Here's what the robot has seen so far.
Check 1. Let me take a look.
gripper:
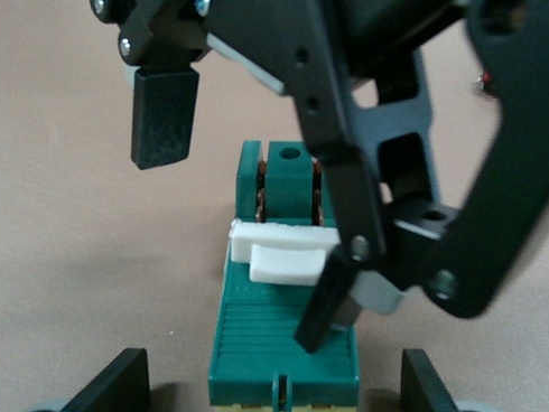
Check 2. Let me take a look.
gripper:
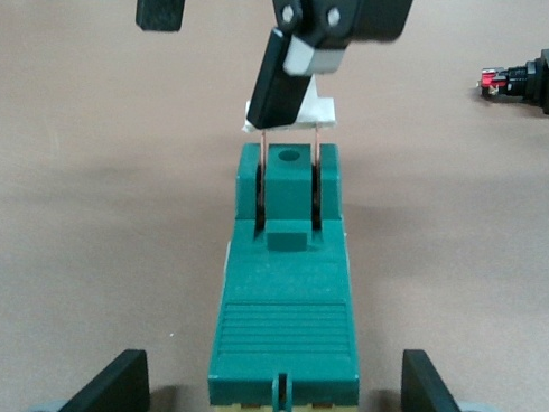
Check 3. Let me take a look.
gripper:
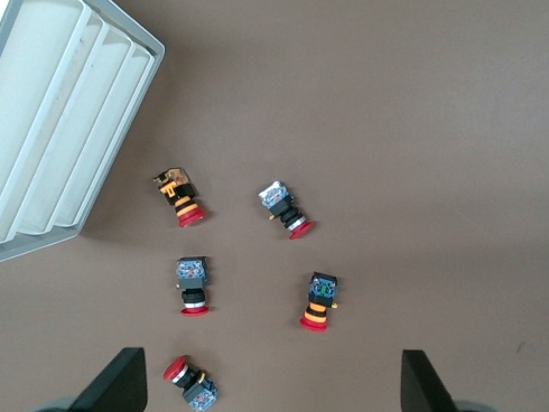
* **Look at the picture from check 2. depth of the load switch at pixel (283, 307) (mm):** 137
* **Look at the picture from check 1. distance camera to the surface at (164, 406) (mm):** 144
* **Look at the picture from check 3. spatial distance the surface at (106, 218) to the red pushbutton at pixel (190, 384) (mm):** 259
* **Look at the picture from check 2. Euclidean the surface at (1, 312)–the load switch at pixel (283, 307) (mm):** 119
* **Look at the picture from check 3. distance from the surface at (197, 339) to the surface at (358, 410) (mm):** 256
